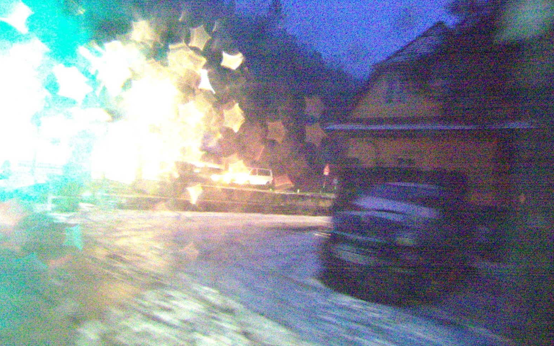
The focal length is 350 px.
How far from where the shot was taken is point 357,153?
13590 millimetres

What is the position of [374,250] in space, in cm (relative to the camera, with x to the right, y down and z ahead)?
(132, 101, 462)

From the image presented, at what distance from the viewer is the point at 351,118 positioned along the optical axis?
45.9 feet

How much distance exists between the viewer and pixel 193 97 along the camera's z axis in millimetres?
59130

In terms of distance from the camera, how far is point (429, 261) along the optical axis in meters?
4.49

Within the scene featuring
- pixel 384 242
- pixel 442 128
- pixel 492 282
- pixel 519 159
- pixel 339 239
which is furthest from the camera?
pixel 519 159

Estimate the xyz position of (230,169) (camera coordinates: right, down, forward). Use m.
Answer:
(-6.18, -0.45, 46.86)

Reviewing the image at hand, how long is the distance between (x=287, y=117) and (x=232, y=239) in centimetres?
4379

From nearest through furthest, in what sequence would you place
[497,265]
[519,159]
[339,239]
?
[339,239] < [497,265] < [519,159]

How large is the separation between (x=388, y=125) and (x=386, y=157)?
1141 mm

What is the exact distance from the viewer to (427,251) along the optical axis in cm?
445

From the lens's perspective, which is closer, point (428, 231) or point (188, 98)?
point (428, 231)

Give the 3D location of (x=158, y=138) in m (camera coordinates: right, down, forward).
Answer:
(-13.06, -3.66, 39.46)

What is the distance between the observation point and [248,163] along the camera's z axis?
2198 inches

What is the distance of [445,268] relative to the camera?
4.80 meters

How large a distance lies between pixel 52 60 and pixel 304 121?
47.5m

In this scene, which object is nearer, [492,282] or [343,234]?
[343,234]

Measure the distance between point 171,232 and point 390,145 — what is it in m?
8.33

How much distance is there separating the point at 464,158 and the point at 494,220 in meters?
3.50

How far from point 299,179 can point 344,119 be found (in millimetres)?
43397

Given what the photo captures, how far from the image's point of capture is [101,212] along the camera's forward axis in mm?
10417

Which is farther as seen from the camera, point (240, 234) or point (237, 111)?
point (237, 111)

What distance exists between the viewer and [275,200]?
91.0 ft
